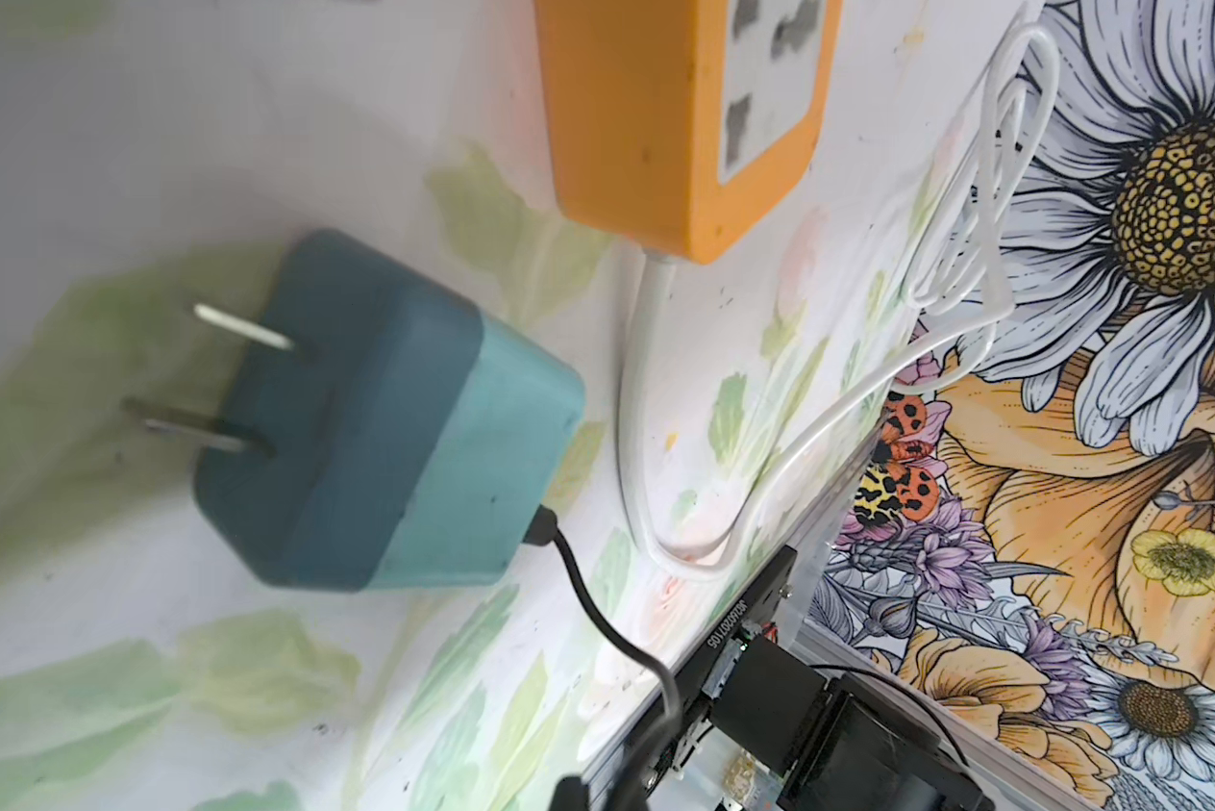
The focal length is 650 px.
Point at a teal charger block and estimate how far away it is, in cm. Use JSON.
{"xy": [413, 419], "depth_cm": 8.6}
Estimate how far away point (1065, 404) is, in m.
0.527
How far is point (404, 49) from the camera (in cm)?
8.7
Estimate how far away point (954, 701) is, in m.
0.700
